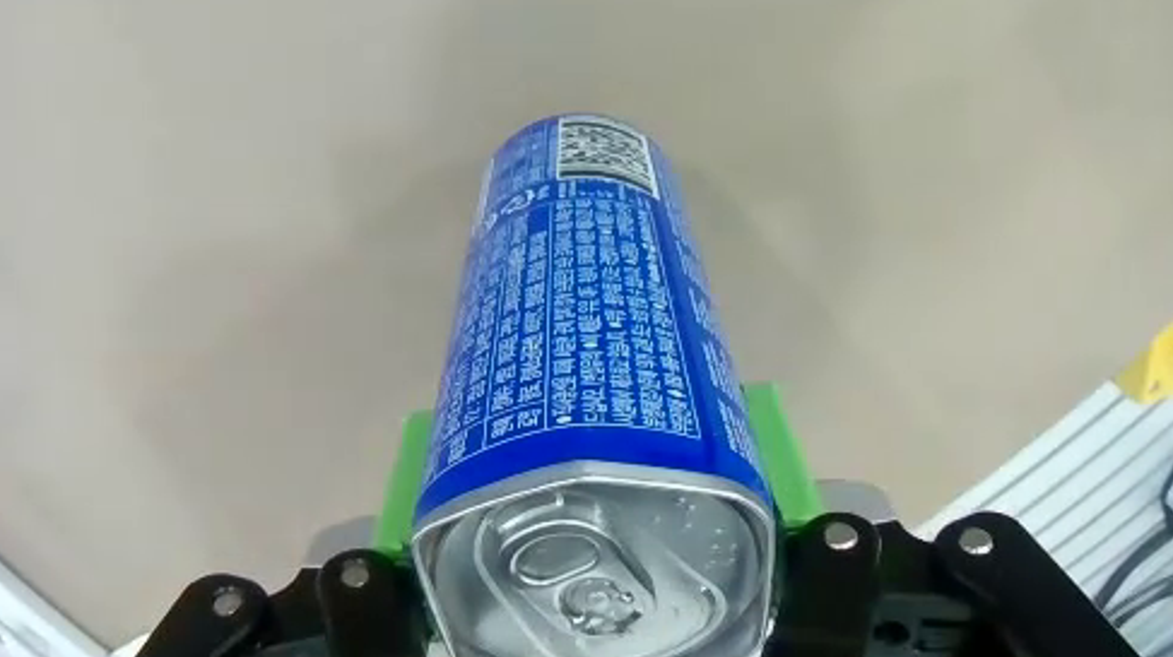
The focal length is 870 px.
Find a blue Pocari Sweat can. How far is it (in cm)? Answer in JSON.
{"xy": [596, 513], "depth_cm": 10.3}
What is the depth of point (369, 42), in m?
0.240
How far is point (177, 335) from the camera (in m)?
0.269
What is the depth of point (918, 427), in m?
0.296
